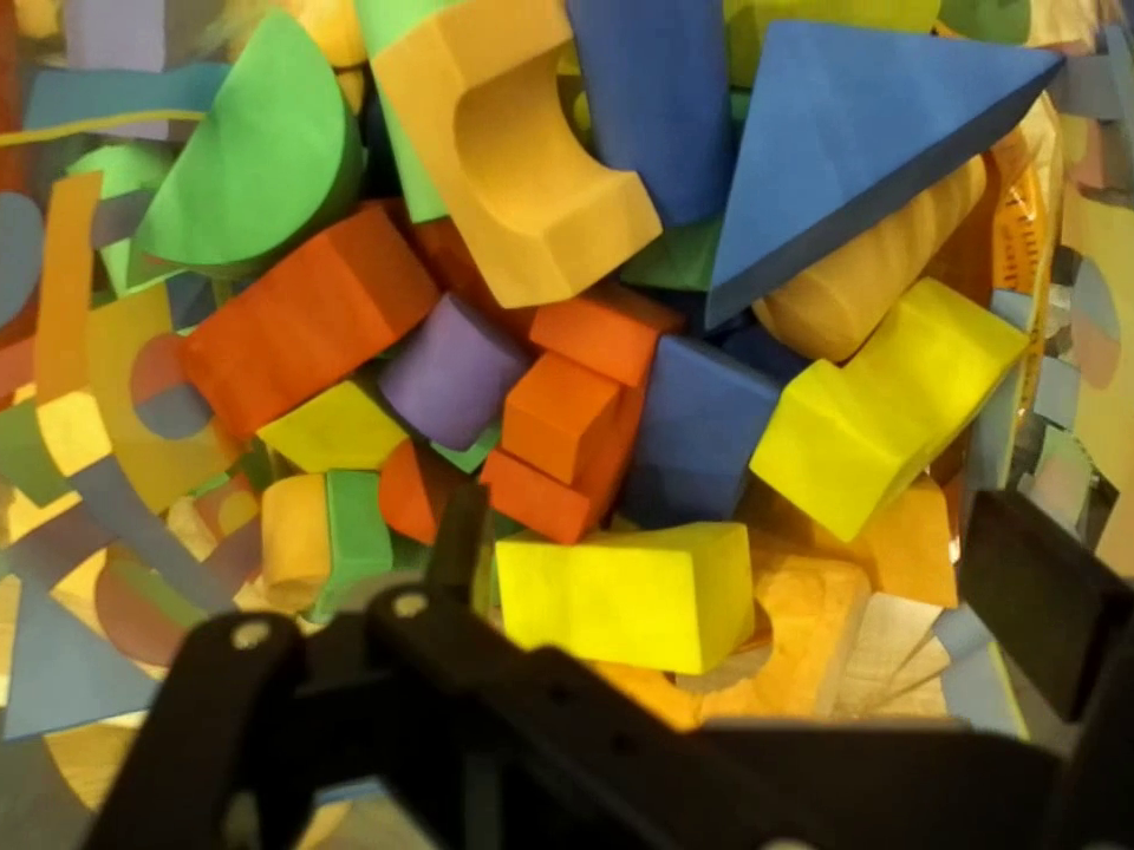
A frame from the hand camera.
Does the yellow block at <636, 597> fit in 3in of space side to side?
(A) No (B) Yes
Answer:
(B)
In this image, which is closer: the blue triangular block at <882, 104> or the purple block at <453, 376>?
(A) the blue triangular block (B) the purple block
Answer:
(A)
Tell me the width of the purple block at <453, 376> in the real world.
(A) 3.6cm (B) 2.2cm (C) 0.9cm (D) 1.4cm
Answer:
(A)
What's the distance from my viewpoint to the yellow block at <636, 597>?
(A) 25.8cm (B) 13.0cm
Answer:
(A)
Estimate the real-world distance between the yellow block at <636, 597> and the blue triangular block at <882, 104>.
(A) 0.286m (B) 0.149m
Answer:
(B)
